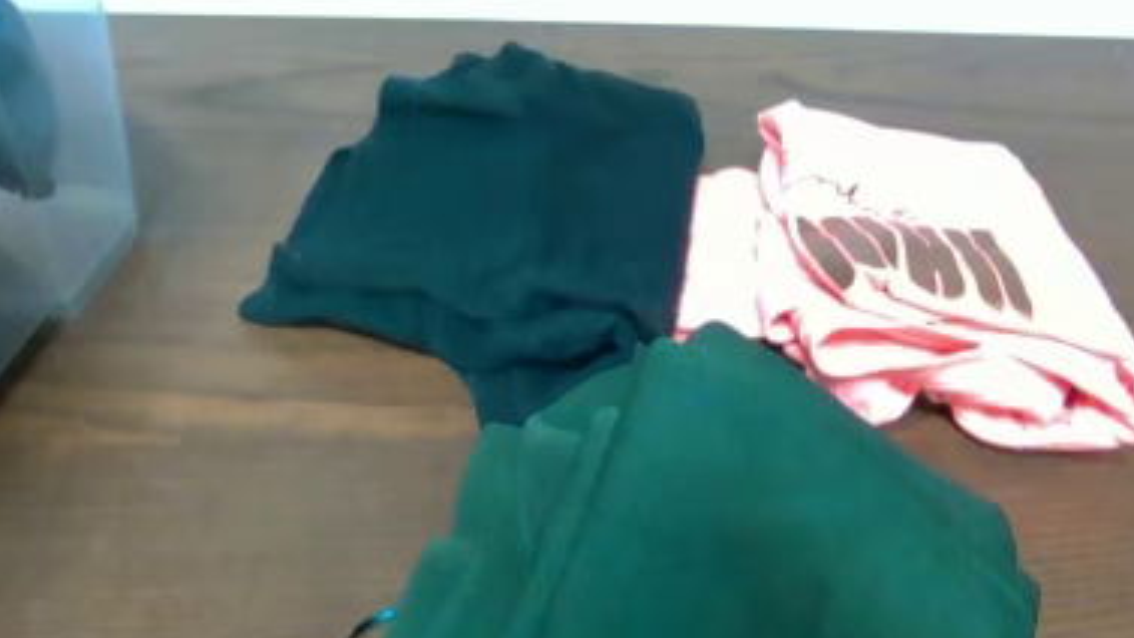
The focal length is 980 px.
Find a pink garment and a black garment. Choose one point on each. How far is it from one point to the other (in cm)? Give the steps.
Pink garment: pixel (882, 257), depth ≈ 32.2 cm
Black garment: pixel (482, 245), depth ≈ 36.4 cm
Offset in the image plane ≈ 13.6 cm
Depth offset = 36.4 − 32.2 = 4.2 cm
Distance = √(offset in the image plane² + depth offset²) = √(13.6² + 4.2²) = 14.2 cm
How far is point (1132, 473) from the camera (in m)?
0.320
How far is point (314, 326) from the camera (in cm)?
35.7
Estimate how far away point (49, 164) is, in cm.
32.2
